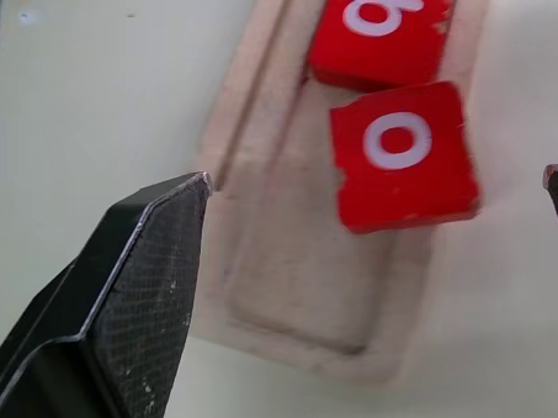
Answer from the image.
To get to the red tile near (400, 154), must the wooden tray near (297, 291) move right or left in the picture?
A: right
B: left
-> A
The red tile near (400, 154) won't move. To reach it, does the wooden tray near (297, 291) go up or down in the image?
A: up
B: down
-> A
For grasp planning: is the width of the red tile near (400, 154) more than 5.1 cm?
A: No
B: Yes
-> A
